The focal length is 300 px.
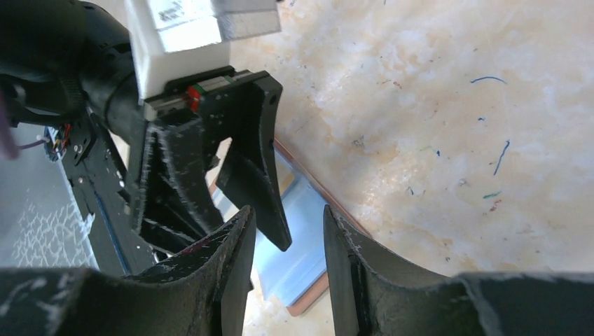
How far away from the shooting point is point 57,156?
1.716ft

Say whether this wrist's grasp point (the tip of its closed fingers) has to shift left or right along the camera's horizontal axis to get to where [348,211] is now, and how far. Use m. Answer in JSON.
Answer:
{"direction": "right", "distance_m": 0.047}

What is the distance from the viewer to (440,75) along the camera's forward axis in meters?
0.221

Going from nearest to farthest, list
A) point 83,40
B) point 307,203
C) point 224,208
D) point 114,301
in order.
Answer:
point 114,301 → point 83,40 → point 307,203 → point 224,208

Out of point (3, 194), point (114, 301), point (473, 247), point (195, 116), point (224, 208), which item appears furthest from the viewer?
point (3, 194)

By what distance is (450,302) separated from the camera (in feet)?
0.118

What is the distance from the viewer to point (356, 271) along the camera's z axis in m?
0.075

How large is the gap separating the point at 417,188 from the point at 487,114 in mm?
69

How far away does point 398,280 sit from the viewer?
6.4cm

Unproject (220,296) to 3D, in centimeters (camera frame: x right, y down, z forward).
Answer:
(-1.9, 3.2, 7.5)

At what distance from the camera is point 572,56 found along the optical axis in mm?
184

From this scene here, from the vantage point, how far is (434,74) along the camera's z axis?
223 millimetres

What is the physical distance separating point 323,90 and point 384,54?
0.059m

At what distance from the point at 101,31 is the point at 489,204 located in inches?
10.71

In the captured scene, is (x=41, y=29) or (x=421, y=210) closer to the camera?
(x=41, y=29)

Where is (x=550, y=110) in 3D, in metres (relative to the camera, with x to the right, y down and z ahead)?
(0.159, -0.037, 0.188)

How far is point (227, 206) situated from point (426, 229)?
7.64 inches

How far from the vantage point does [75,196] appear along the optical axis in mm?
480

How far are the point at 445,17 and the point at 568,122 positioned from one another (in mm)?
108

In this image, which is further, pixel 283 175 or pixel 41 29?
pixel 283 175

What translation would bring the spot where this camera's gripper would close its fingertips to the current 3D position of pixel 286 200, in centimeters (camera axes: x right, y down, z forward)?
(-0.6, 0.8, 13.1)

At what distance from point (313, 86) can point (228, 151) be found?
0.353ft

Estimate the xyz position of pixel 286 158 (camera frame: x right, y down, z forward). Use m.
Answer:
(-0.010, -0.011, 0.286)

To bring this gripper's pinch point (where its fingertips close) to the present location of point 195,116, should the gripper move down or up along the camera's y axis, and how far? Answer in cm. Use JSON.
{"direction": "up", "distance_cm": 4.6}

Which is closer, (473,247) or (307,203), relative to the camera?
(473,247)

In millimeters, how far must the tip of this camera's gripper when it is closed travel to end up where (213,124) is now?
71

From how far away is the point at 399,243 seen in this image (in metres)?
0.231
